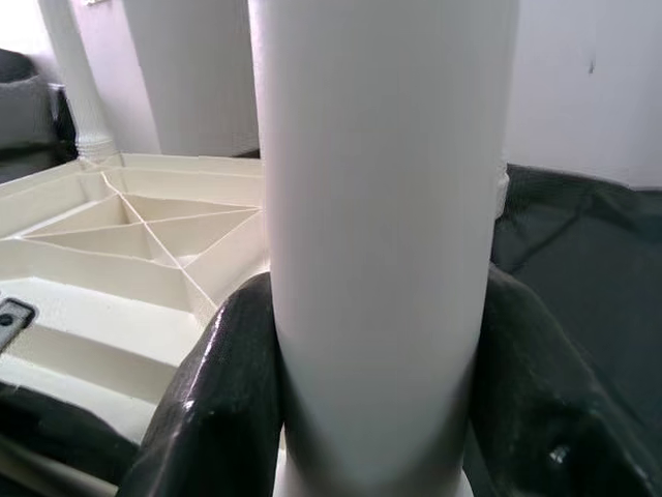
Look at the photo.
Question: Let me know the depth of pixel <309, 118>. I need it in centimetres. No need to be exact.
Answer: About 6cm from the camera.

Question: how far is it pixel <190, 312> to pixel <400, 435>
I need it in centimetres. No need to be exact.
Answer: ~23cm

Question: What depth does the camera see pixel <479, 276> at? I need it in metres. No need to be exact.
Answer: It's 0.06m away.

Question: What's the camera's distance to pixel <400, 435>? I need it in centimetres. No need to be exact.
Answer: Maybe 6cm.

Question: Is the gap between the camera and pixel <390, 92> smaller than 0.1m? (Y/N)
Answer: Y.

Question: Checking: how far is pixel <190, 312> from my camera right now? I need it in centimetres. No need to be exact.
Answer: 27cm.

